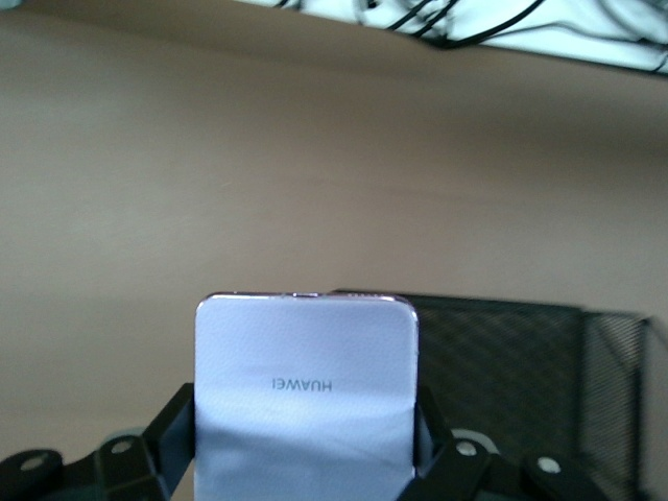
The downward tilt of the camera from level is 82 deg.
